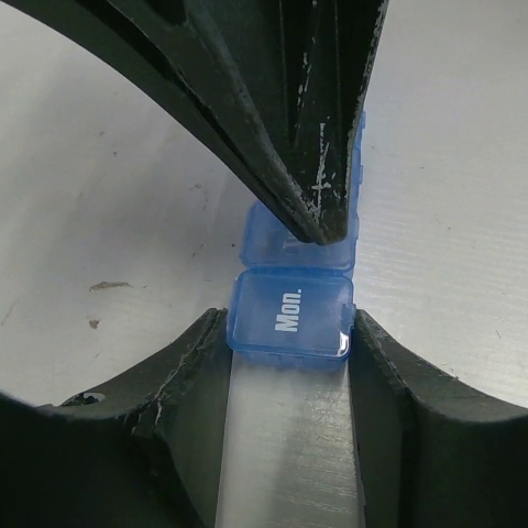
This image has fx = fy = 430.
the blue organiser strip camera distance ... 13.6 centimetres
